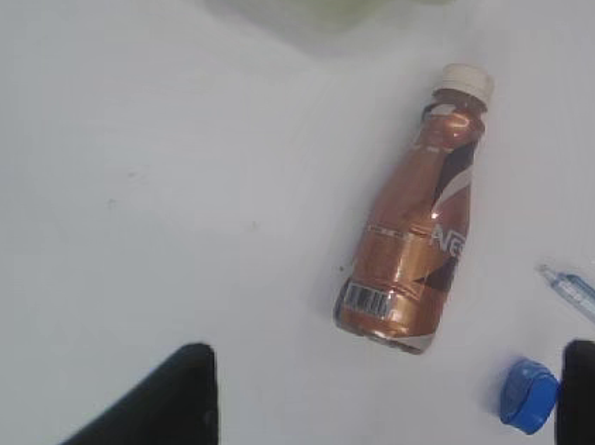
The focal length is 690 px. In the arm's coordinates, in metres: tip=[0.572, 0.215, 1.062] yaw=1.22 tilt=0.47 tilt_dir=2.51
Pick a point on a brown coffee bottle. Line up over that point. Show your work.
Brown coffee bottle: pixel (411, 254)
Spot straight below the gripper: (311, 301)
Error right in the image ≈ 0.049 m
Error up in the image ≈ 0.029 m
Image right, in the arm's axes = (cos(yaw), sin(yaw)) = (cos(1.22), sin(1.22)) = (0.344, 0.939)
Image up, in the arm's axes = (-sin(yaw), cos(yaw)) = (-0.939, 0.344)
Move = error right × image right + error up × image up = 0.049 × (0.344, 0.939) + 0.029 × (-0.939, 0.344) = (-0.010, 0.056) m
Target = tip + move = (0.572, 0.215) + (-0.010, 0.056) = (0.562, 0.271) m
Distance to move = √((-0.010)² + 0.056²) = 0.057 m
Lined up before moving (within 0.02 m)? 0.057 ≥ 0.02, so no
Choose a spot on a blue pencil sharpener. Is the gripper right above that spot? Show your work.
Blue pencil sharpener: pixel (529, 396)
Spot straight below the gripper: (311, 301)
Error right in the image ≈ 0.120 m
Error up in the image ≈ -0.050 m
Image right, in the arm's axes = (cos(yaw), sin(yaw)) = (cos(1.22), sin(1.22)) = (0.344, 0.939)
Image up, in the arm's axes = (-sin(yaw), cos(yaw)) = (-0.939, 0.344)
Move = error right × image right + error up × image up = 0.120 × (0.344, 0.939) + (-0.050) × (-0.939, 0.344) = (0.088, 0.095) m
Target = tip + move = (0.572, 0.215) + (0.088, 0.095) = (0.660, 0.310) m
Distance to move = √(0.088² + 0.095²) = 0.129 m
Lined up (within 0.02 m)? 0.129 ≥ 0.02, so no
